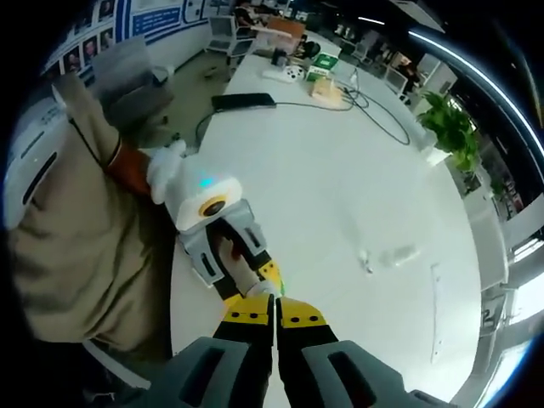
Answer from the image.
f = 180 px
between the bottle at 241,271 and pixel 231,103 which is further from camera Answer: pixel 231,103
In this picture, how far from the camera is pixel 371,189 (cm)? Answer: 37.8
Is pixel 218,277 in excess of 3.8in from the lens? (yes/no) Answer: yes
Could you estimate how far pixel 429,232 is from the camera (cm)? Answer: 38.6
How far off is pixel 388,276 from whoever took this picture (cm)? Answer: 28.9
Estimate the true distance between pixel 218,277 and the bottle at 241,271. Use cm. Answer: 6.4
